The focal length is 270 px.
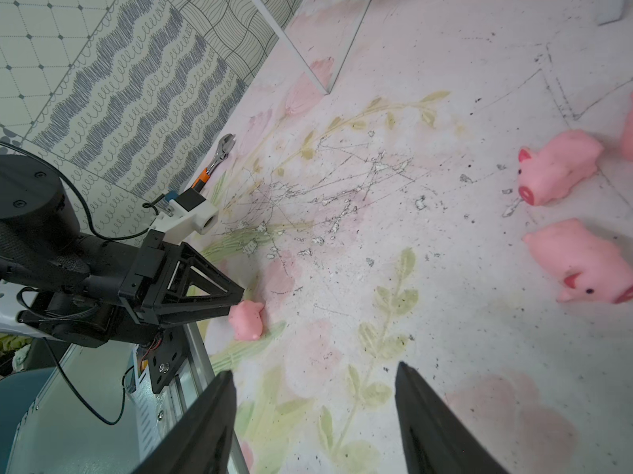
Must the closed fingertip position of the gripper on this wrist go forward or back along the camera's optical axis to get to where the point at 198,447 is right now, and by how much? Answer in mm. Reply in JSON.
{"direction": "back", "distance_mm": 29}

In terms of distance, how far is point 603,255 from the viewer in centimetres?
13.1

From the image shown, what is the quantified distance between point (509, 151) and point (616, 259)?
0.103 m

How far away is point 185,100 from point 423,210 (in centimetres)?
58.9

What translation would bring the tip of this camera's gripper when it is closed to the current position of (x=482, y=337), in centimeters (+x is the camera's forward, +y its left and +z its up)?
(7.5, -10.6, -1.0)

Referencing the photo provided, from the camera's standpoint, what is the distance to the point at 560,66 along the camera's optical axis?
0.669 ft

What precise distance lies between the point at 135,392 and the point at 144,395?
34 mm

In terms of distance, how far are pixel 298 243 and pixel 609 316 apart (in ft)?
0.796

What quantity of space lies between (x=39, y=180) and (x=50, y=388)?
709 mm

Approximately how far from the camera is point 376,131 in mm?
299

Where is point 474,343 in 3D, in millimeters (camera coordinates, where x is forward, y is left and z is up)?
(172, -101, -64)

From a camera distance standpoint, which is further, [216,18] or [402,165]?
[216,18]

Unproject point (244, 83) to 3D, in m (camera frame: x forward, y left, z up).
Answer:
(0.646, 0.178, 0.355)

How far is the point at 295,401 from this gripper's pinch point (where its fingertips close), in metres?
0.162

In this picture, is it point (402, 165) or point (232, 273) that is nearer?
point (402, 165)

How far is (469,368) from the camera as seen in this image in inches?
6.67

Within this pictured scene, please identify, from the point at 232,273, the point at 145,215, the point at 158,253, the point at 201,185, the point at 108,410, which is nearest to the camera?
the point at 158,253

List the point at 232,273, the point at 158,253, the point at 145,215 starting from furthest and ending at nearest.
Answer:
the point at 145,215, the point at 232,273, the point at 158,253

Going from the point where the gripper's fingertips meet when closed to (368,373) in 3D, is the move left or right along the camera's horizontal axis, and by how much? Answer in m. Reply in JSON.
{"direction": "right", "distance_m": 0.040}

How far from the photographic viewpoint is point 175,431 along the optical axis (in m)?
0.067

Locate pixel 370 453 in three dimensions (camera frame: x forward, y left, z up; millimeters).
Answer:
(184, -37, -138)

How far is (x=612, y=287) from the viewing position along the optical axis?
0.128 meters

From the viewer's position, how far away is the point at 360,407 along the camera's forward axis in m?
0.199

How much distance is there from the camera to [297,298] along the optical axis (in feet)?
0.907

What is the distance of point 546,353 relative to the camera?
0.496 feet

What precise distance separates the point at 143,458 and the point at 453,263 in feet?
1.338

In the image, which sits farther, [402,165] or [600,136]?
[402,165]
